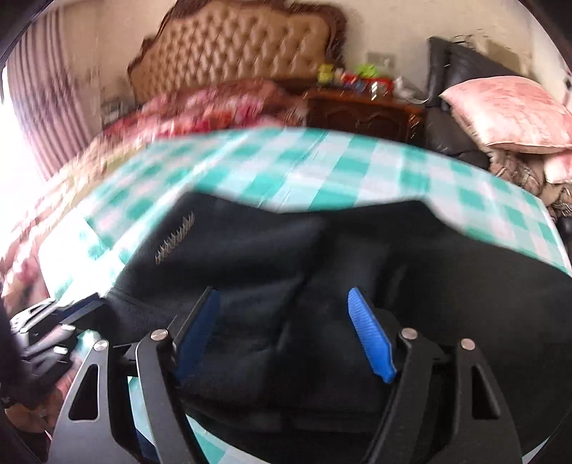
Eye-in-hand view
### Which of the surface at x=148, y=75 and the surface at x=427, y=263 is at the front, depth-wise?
The surface at x=427, y=263

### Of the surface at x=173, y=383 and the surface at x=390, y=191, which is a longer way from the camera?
The surface at x=390, y=191

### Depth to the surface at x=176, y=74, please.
132.7 cm

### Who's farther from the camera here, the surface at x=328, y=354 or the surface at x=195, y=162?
The surface at x=195, y=162

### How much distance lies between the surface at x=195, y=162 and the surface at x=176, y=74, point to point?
163.6 cm

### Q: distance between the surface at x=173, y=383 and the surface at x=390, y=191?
33.1 cm

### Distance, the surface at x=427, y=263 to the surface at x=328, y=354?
12.4 cm

